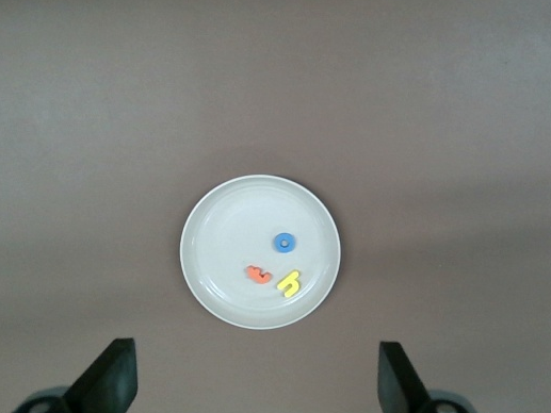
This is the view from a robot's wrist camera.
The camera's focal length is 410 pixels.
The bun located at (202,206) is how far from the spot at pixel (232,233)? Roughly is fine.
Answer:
There isn't a bun in this view.
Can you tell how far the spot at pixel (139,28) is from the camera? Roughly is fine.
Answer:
roughly 50 cm
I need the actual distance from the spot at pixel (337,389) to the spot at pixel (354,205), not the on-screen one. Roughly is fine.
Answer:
roughly 26 cm
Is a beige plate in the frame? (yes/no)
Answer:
yes
